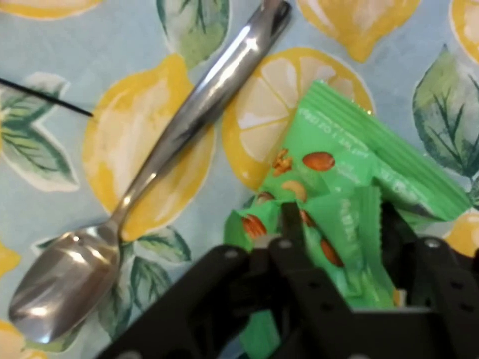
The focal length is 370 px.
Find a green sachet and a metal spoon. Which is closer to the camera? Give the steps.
Green sachet: pixel (346, 239), depth ~ 14.8 cm
Metal spoon: pixel (161, 159), depth ~ 17.7 cm
Depths: 14.8 < 17.7
Closer: green sachet
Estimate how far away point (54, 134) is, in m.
0.185
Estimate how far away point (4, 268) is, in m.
0.194
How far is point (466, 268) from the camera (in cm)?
11.7
